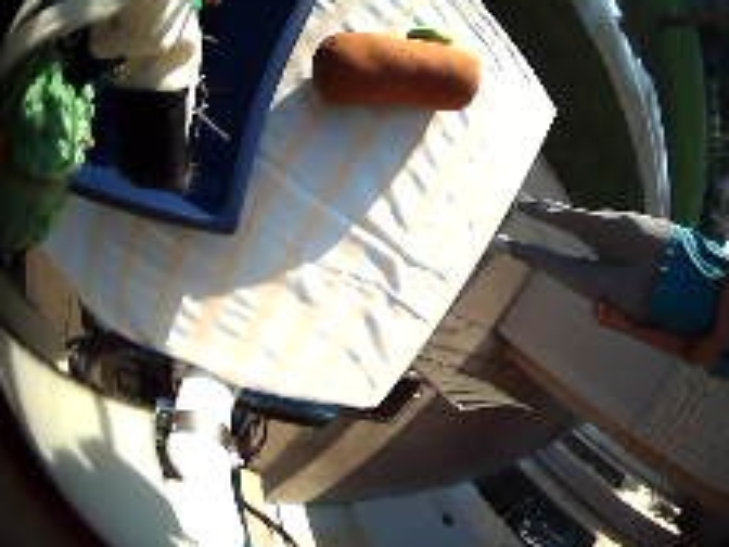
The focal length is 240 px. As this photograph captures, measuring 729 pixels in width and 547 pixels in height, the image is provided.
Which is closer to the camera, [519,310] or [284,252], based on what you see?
[284,252]

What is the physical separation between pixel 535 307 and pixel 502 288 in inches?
11.76

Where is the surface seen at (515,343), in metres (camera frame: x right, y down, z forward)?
(1.032, 0.552, 1.549)

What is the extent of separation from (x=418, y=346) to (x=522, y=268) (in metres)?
1.470

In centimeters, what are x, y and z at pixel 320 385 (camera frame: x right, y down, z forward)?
(-7.9, 19.4, 42.2)

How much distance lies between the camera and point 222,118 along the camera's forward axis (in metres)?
0.222

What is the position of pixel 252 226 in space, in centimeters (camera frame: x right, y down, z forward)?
(-13.7, -5.1, 28.7)

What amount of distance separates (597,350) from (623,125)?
236.3 centimetres

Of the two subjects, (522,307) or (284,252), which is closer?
(284,252)

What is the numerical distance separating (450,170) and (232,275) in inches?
13.12

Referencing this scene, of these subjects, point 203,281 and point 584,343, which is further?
point 584,343

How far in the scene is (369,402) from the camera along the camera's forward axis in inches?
18.71

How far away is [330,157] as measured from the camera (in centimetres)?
27.4

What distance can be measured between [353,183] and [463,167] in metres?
0.175

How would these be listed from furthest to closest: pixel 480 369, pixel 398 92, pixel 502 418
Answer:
pixel 502 418 > pixel 480 369 > pixel 398 92

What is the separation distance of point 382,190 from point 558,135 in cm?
174.5

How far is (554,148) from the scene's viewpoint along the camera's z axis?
1194 mm

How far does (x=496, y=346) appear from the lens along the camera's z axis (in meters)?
1.784

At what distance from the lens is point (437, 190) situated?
0.330 metres

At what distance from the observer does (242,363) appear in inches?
14.39

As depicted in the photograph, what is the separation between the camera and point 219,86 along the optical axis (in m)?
0.204

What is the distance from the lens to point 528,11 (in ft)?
2.349

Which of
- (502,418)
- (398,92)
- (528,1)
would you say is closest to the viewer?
(398,92)
